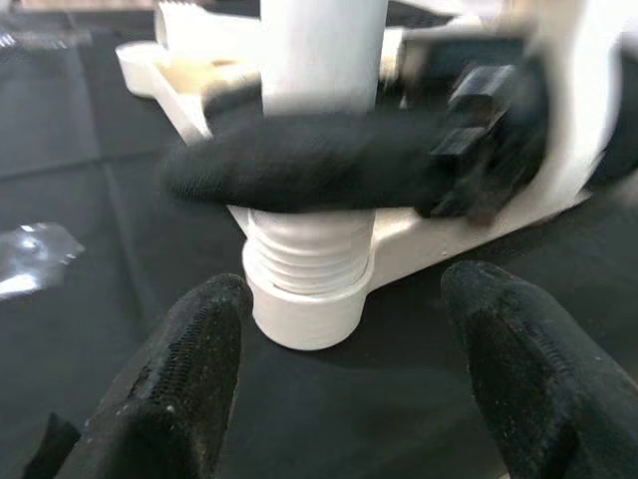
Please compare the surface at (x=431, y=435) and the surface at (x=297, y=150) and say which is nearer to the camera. Looks like the surface at (x=297, y=150).
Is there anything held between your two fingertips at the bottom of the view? No, nothing is between them
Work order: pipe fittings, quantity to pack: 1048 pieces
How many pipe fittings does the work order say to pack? The work order says to pack 1048 pieces.
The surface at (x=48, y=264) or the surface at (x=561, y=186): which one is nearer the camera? It's the surface at (x=561, y=186).
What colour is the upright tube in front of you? White
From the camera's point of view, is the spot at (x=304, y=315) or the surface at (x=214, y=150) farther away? The spot at (x=304, y=315) is more distant.
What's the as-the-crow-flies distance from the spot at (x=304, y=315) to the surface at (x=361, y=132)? ~10.8 centimeters
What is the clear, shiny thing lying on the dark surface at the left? It looks like a small piece of clear plastic.
